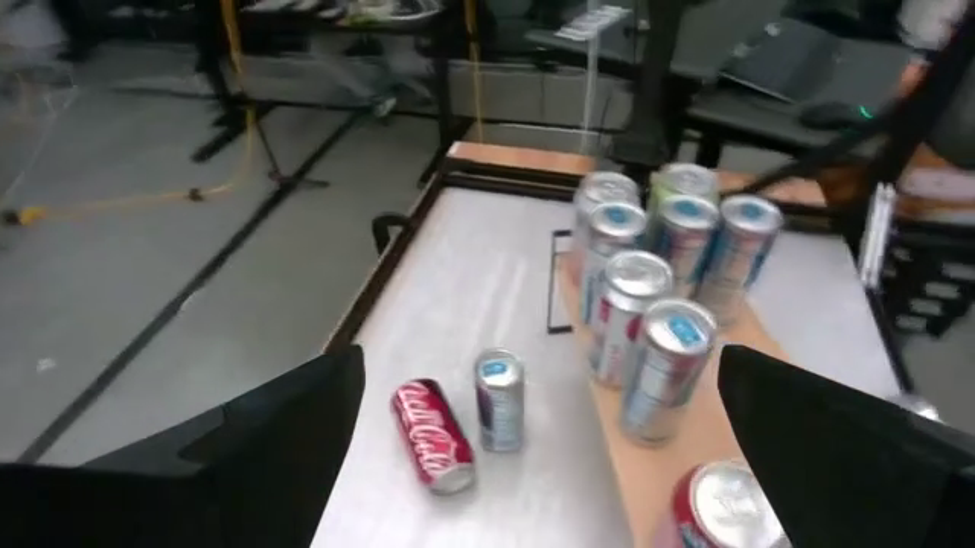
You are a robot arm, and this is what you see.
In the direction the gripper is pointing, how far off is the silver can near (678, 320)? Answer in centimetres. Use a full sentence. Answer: In the gripper's forward direction, the gap from the tips to the silver can near (678, 320) measures 22.5 centimetres.
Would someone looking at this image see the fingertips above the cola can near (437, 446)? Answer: Yes.
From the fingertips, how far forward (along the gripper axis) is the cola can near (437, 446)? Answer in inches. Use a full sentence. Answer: Moving straight along its axis, the tool tip reaches the level of the cola can near (437, 446) after 12.9 inches.
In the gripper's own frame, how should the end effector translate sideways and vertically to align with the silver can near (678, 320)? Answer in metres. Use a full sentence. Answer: In the gripper's own frame, pointing the fingers straight at the silver can near (678, 320) calls for a shift of 0.123 metres right and 0.093 metres down.
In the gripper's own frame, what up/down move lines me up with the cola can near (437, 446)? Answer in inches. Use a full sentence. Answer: In gripper coordinates, the vertical correction needed to align with the cola can near (437, 446) is 11.3 inches down.
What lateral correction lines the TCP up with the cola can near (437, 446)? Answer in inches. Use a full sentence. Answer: Compared with the fingertips, the cola can near (437, 446) sits off to the side by 2.7 inches left.
